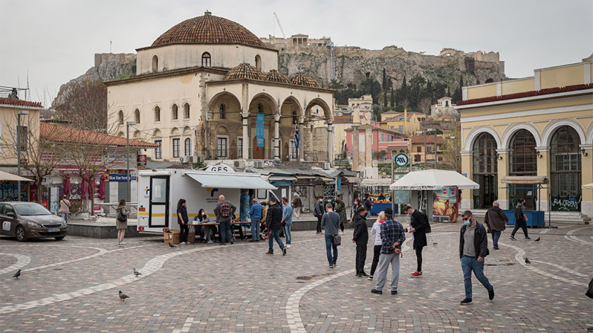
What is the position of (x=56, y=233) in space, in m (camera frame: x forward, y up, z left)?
(22.25, -2.20, 7.90)

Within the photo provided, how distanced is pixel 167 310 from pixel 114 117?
47913 mm

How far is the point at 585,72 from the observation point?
35875 millimetres

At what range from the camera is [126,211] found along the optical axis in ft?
69.4

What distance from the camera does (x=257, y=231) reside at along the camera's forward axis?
74.7 feet

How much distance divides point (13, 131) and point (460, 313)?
99.9ft

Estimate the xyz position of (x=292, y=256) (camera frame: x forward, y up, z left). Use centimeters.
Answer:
(1842, -244, 10)

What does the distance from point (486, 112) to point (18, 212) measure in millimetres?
28028

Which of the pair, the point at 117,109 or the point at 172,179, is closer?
the point at 172,179

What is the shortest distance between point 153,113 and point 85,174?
700 inches

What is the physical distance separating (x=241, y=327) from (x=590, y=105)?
3127 cm

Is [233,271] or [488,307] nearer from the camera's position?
[488,307]

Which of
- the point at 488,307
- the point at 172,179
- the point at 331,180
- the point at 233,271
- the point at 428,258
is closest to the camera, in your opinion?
the point at 488,307

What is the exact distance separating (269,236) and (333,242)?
324 centimetres

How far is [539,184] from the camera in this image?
34188 millimetres

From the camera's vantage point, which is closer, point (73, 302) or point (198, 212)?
point (73, 302)

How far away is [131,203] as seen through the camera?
31469 millimetres

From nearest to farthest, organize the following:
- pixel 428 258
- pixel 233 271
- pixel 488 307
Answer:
pixel 488 307 < pixel 233 271 < pixel 428 258

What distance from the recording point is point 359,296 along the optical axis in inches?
470

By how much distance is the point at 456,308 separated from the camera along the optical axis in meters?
10.8

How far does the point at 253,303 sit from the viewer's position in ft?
36.5

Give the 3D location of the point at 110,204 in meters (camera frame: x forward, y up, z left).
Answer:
(30.33, -1.72, 8.35)

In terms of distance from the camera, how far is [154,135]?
172 ft
